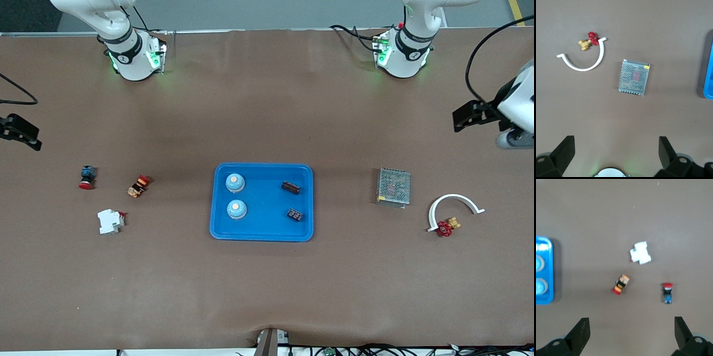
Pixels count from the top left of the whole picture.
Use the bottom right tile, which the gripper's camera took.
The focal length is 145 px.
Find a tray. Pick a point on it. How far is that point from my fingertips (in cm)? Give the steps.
Where the fingertips would meet: at (632, 319), depth: about 16.4 cm
Tray: at (551, 274), depth: about 55.1 cm
Ahead = object depth - fingertip depth = 55.1 - 16.4 = 38.7 cm
Right of the fingertips: about -33.8 cm
Down from the fingertips: about -3.3 cm
Total distance = sqrt(ahead^2 + right^2 + down^2) = sqrt(38.7^2 + (-33.8)^2 + (-3.3)^2) = 51.5 cm
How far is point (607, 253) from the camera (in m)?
0.575
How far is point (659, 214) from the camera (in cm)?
56.0
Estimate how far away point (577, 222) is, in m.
0.561
